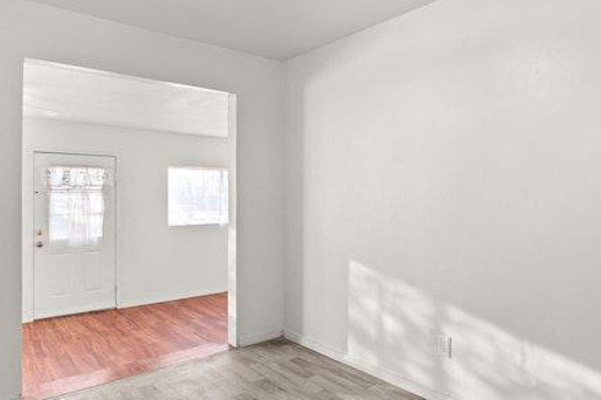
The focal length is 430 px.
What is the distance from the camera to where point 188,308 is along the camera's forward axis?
19.3 feet

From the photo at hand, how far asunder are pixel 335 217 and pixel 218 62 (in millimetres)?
1725

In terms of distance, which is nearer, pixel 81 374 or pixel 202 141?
pixel 81 374

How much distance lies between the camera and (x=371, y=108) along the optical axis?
10.9 ft

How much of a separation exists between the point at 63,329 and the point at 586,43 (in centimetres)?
561

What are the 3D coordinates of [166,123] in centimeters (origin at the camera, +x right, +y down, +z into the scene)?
(-176, -101, 583)

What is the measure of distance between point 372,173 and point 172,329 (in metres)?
3.04

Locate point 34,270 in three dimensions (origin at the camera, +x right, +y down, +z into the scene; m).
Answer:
(-3.30, 0.89, 5.58)

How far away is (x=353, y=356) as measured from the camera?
345 centimetres

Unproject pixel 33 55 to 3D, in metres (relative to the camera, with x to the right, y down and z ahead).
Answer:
(-1.80, -0.98, 3.06)

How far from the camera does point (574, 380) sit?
6.92 ft

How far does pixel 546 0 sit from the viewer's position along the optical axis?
7.47 feet

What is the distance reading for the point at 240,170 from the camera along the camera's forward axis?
13.1 ft

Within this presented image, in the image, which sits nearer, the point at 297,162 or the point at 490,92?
the point at 490,92

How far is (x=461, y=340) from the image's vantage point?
264 cm

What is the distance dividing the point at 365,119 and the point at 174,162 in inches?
158

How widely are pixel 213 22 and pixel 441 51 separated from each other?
1.71 meters

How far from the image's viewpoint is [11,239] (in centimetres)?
297

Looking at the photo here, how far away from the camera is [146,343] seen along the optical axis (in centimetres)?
441

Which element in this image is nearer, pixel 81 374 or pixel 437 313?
pixel 437 313

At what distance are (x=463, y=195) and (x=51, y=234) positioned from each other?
205 inches

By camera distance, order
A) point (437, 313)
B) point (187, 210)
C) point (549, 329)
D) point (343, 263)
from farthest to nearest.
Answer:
point (187, 210) → point (343, 263) → point (437, 313) → point (549, 329)

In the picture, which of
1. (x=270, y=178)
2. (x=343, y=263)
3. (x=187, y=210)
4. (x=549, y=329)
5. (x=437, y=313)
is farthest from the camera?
(x=187, y=210)
